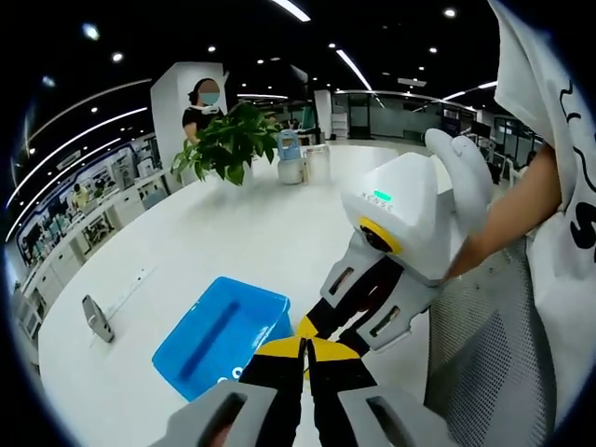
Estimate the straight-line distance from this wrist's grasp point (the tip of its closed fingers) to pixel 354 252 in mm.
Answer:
70

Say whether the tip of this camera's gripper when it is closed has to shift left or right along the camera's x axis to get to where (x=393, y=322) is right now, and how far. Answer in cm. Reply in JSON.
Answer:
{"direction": "right", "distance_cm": 5.5}

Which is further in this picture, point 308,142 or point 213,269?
point 308,142

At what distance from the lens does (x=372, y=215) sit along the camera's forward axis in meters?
0.086

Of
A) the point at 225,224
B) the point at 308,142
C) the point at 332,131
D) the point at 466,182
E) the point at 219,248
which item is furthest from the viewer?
the point at 332,131

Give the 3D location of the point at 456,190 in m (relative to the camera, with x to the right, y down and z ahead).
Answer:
(0.066, -0.022, 0.067)

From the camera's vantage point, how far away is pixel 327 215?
0.492m

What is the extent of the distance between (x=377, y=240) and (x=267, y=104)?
5.705 metres

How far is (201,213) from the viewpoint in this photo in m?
0.591

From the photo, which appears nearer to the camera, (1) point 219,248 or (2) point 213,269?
(2) point 213,269

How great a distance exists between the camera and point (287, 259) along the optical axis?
0.369m

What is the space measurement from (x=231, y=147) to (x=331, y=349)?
0.533 m

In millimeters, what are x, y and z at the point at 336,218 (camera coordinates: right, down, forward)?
(69, -52, 477)

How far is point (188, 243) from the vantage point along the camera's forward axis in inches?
17.65

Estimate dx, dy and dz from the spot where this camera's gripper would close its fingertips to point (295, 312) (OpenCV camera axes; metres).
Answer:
(-0.022, 0.047, 0.155)

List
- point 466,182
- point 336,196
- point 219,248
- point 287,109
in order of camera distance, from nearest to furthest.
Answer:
1. point 466,182
2. point 219,248
3. point 336,196
4. point 287,109

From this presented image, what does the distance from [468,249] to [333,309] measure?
0.371ft

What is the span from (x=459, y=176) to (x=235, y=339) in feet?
0.947

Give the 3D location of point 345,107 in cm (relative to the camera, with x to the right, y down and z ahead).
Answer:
(109.2, -384.9, 471.9)

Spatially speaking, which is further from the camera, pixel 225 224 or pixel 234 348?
pixel 225 224

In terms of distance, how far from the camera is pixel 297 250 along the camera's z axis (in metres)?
0.390

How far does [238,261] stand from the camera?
375 millimetres

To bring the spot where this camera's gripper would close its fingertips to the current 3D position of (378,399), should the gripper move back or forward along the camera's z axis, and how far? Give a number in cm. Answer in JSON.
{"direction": "back", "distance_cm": 6.9}

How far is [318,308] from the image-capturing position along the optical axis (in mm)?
156

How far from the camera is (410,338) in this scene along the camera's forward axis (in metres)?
0.211

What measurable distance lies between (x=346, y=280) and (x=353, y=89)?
6095 millimetres

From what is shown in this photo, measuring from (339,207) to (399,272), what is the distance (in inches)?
16.28
